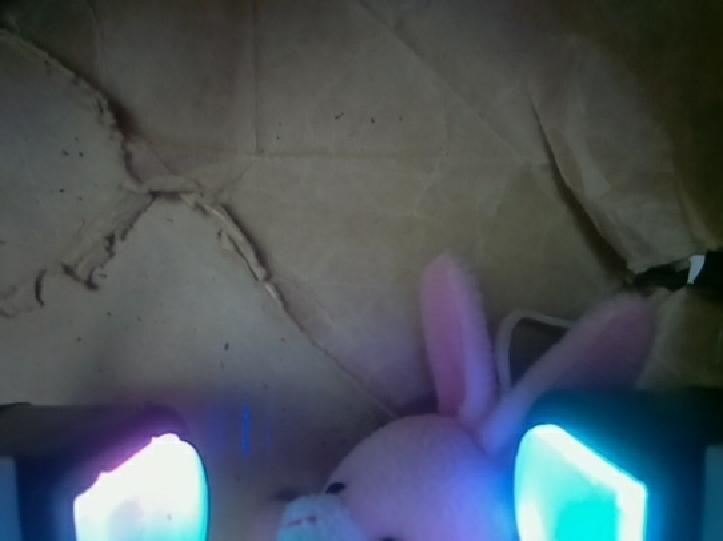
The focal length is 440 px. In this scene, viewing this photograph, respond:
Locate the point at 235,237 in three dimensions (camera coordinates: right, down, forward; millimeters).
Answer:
(-26, -7, 90)

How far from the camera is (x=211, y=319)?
8.8cm

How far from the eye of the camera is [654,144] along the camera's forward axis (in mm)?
87

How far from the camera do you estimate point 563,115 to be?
3.80 inches

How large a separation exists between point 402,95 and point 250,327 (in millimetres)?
61

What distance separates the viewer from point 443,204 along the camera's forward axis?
0.328 feet

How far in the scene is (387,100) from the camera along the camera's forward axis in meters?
0.099

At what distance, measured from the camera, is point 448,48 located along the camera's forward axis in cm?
10.0

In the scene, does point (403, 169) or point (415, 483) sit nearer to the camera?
point (415, 483)

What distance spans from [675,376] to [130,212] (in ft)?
0.391

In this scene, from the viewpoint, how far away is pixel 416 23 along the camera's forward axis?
0.099 m

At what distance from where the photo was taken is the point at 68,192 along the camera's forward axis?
84mm

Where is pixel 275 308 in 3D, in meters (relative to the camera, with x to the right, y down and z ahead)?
(-0.018, 0.008, 0.090)

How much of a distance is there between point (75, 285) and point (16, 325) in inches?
0.55

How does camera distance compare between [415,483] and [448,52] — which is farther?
[448,52]
